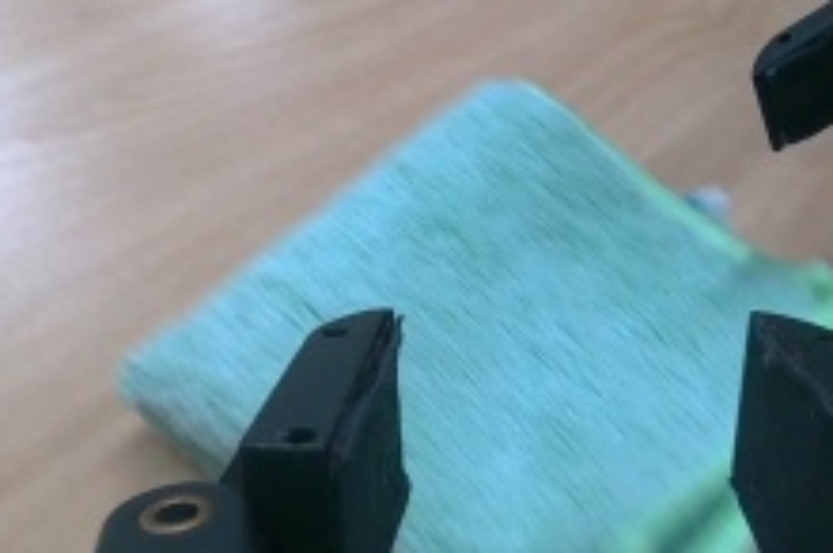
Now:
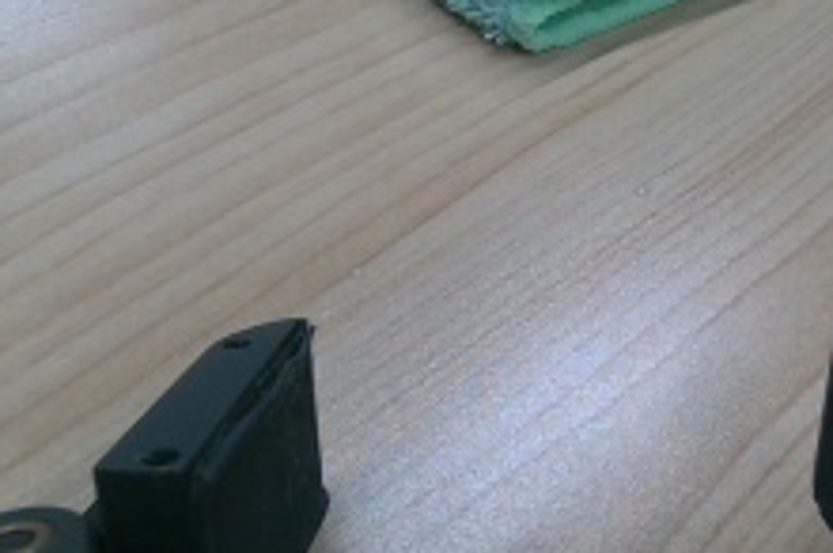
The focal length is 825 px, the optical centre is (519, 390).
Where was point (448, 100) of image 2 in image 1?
hidden
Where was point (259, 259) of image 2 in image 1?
out of view
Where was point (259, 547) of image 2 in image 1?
on the gripper
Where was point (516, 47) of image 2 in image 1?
hidden
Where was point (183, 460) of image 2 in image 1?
on the gripper
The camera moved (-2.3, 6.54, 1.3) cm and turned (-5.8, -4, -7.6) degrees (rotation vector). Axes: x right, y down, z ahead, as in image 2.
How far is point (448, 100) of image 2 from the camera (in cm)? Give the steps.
Same point in image 1: hidden, so can't triangulate
Estimated depth ≈ 16.0 cm
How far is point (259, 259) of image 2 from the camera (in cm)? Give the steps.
Same point in image 1: out of view, so can't triangulate
Estimated depth ≈ 13.5 cm
